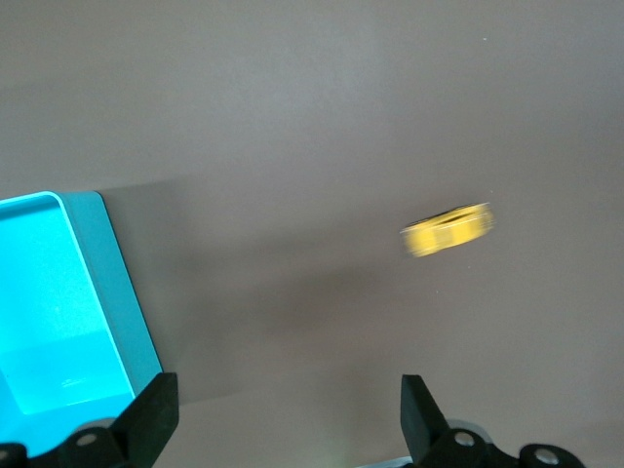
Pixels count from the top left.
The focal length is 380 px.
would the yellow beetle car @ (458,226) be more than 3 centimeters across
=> yes
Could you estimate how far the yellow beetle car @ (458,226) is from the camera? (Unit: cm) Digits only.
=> 53.6
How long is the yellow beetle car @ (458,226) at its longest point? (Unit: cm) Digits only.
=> 13.0
